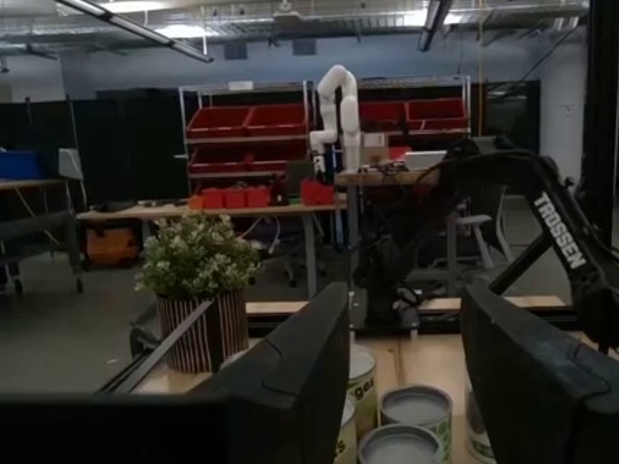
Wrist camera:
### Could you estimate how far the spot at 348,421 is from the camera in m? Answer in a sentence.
The range from the camera to the spot at 348,421 is 0.35 meters.

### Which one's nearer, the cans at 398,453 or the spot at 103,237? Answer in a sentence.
In the depth comparison of the cans at 398,453 and the spot at 103,237, the closer one is the cans at 398,453.

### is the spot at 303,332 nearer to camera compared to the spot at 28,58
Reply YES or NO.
YES

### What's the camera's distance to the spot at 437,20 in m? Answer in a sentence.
The scene depth at the spot at 437,20 is 4.43 meters.

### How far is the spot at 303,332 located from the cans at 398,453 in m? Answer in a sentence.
distance from the spot at 303,332 to the cans at 398,453 is roughly 0.33 meters

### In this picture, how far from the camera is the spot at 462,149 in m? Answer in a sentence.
Looking through the camera, the spot at 462,149 is about 0.59 meters away.

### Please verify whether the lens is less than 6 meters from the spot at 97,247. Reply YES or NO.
YES

